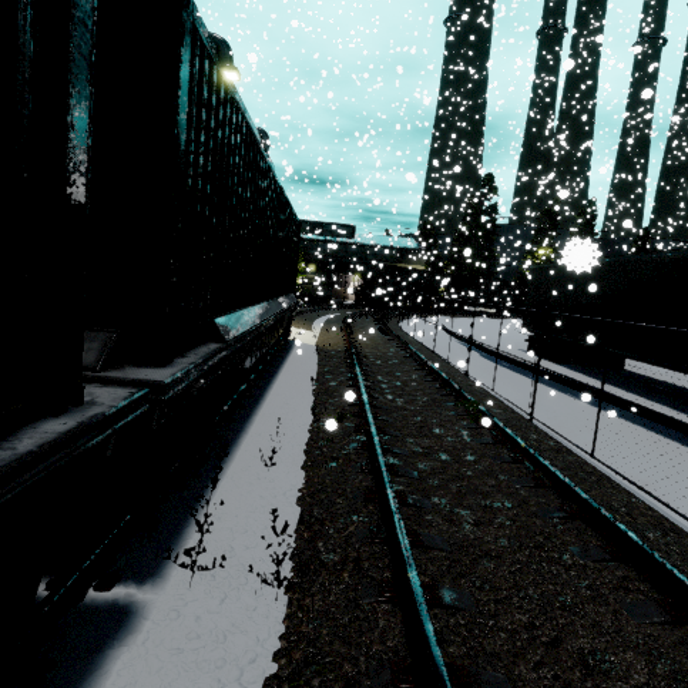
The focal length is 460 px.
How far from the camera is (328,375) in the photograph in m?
10.9

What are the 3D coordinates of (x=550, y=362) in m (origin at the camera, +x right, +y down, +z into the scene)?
(7.57, 0.64, 16.77)

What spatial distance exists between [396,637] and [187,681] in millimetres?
1246

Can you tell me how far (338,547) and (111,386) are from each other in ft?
7.55

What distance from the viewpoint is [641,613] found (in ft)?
11.1

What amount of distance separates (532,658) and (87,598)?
281 centimetres

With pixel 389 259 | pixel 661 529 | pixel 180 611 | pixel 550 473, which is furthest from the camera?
pixel 389 259

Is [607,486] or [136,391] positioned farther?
[607,486]

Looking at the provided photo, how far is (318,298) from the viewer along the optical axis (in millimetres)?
42641

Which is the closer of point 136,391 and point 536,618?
point 136,391

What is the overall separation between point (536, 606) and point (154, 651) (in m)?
2.59

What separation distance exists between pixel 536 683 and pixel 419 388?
768 cm

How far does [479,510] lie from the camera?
4.77m

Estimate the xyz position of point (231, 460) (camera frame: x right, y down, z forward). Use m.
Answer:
(-1.29, 1.33, 5.28)

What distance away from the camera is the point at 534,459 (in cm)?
598

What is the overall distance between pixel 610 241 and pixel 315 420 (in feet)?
271

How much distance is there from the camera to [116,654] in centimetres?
256

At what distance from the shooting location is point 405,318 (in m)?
35.7

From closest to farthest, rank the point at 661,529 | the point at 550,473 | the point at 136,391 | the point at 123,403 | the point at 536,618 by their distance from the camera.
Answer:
the point at 123,403 → the point at 136,391 → the point at 536,618 → the point at 661,529 → the point at 550,473

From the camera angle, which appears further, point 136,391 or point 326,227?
point 326,227

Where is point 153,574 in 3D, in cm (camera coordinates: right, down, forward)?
(-133, 160, 324)

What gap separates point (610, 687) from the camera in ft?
9.01

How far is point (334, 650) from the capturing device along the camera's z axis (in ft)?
9.31
